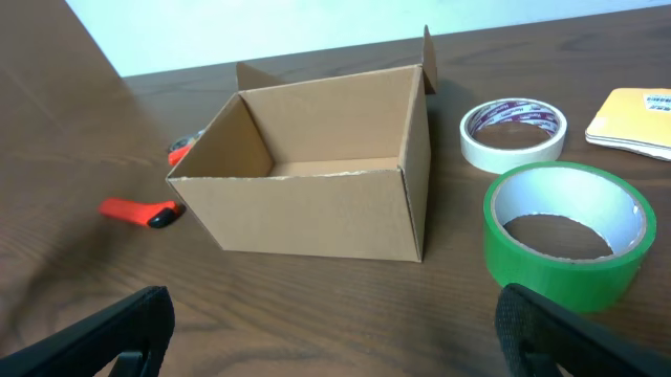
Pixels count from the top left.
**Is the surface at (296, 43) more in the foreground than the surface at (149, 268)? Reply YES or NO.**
NO

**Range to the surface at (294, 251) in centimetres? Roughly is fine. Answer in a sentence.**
I'd estimate 30 cm.

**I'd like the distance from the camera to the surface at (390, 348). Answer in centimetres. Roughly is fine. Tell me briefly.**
About 22 cm.

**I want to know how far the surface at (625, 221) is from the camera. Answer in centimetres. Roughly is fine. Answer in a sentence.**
It's 21 cm away.

